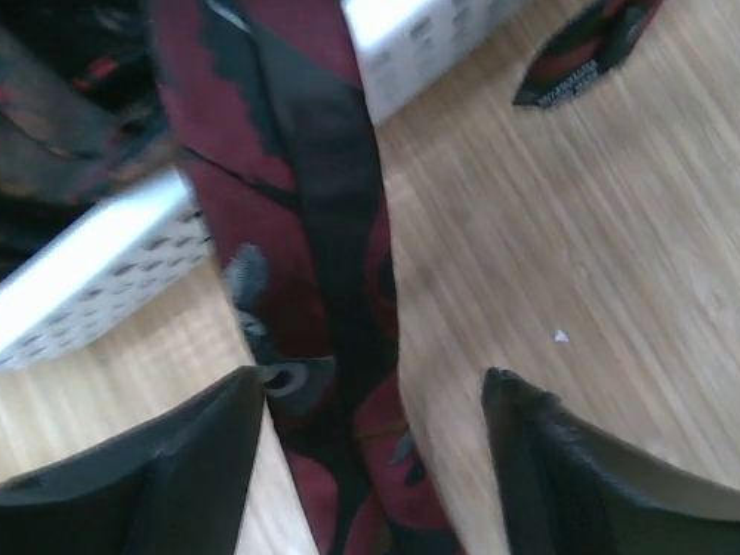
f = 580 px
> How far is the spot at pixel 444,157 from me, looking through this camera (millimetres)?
I'd say 178 mm.
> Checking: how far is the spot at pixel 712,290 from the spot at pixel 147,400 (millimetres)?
It comes to 182 mm.
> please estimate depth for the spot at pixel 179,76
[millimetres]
Its depth is about 88 mm.
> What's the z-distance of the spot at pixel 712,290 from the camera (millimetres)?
Close to 157 mm.
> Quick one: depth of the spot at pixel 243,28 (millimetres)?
Approximately 91 mm.
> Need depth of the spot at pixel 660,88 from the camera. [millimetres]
The depth is 163 mm.
